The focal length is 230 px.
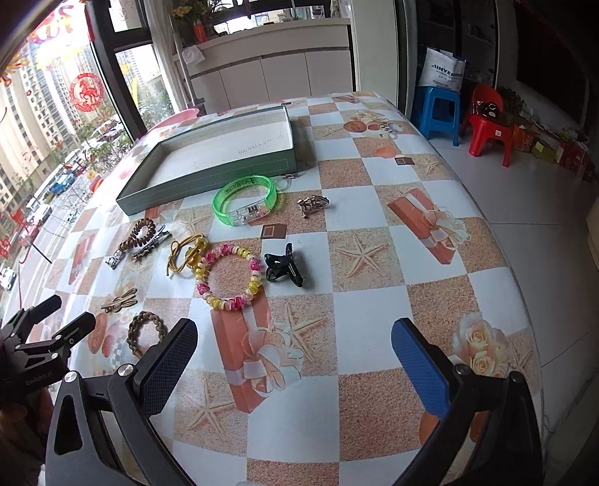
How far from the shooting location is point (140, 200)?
0.286m

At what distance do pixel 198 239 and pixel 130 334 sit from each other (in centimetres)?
12.5

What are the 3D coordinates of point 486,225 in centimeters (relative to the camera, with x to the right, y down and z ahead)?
(21.2, -3.2, 18.6)

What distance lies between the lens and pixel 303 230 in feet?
0.740

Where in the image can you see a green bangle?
(245, 202)

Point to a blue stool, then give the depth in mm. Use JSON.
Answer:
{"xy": [440, 112], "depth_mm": 1175}

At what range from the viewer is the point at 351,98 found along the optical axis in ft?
1.494

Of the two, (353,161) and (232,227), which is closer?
(232,227)

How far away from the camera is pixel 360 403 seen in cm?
12.7

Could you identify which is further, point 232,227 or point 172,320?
point 232,227

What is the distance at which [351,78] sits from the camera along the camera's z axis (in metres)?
1.150

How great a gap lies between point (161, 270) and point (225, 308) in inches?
3.92

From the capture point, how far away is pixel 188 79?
3.541ft

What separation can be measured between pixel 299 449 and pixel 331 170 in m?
0.296

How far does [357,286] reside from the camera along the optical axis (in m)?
0.181

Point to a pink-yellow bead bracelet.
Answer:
[228,276]

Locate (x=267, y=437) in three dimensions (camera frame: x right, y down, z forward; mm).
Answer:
(-18, 125, 121)

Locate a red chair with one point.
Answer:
(490,123)

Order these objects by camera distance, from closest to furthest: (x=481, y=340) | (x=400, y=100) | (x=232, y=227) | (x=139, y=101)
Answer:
(x=481, y=340) → (x=232, y=227) → (x=139, y=101) → (x=400, y=100)

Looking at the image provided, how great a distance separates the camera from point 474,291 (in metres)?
0.151

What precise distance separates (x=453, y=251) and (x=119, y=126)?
156.5cm
